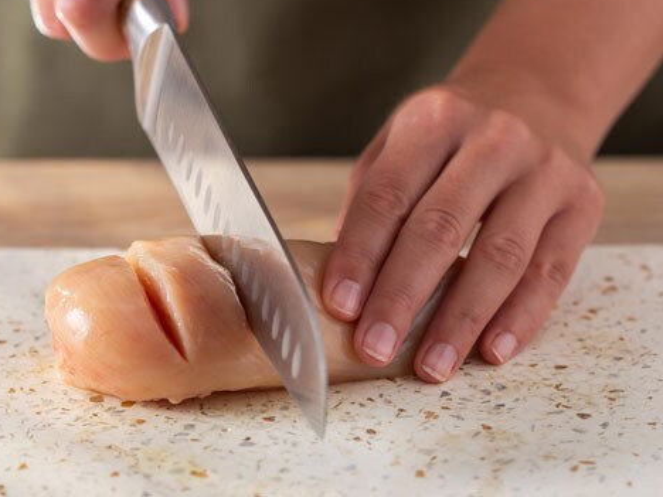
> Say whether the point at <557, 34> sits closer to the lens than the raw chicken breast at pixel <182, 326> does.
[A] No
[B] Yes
[A] No
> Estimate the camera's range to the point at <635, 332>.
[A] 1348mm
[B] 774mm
[B] 774mm
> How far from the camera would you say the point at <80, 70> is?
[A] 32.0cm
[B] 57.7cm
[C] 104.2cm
[C] 104.2cm
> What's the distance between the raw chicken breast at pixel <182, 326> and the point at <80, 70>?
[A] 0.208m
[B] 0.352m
[B] 0.352m
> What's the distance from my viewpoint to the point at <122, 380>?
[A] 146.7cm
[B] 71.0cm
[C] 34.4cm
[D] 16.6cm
[B] 71.0cm
